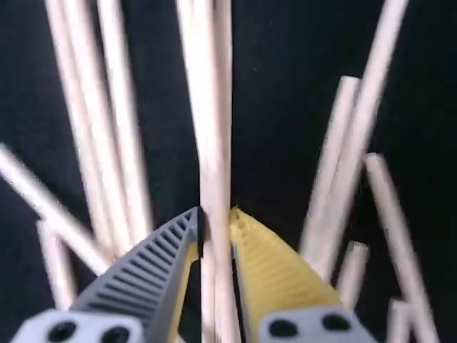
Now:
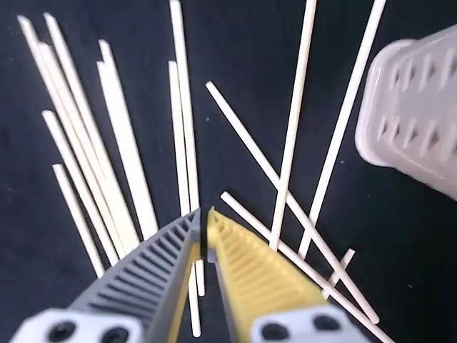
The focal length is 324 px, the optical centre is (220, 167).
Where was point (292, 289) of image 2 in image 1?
on the gripper
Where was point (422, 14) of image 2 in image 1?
out of view
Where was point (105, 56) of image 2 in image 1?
out of view
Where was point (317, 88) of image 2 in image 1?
out of view
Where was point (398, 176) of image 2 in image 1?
out of view
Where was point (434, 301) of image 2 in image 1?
out of view
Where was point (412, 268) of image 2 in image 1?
out of view
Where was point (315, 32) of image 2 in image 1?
out of view
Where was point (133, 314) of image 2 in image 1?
on the gripper
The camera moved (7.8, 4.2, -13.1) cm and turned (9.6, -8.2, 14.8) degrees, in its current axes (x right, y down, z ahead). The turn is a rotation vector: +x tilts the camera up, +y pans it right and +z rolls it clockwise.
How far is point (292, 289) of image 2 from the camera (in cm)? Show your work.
Same point in image 1: it moves with the camera, so can't triangulate
Depth ≈ 9.0 cm
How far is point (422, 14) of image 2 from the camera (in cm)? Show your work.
Same point in image 1: out of view, so can't triangulate
Depth ≈ 18.4 cm
